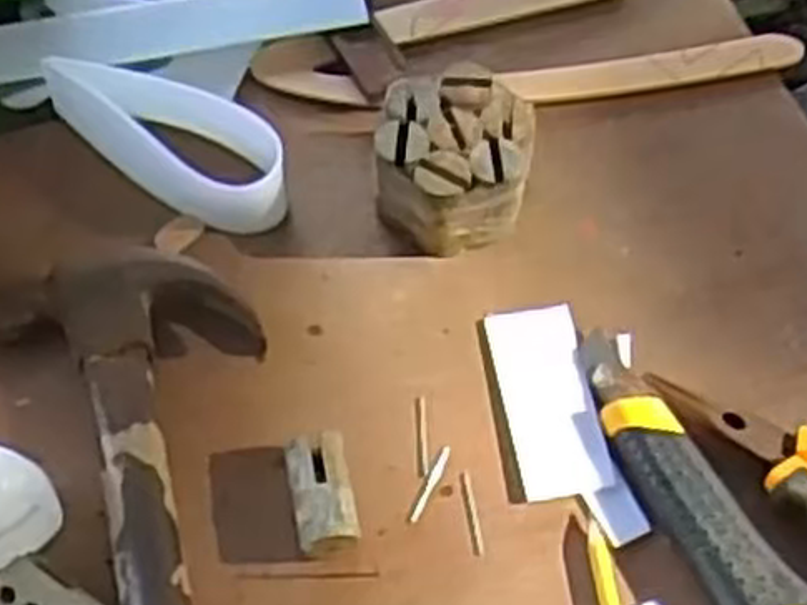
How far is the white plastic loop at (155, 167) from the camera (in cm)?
58.8
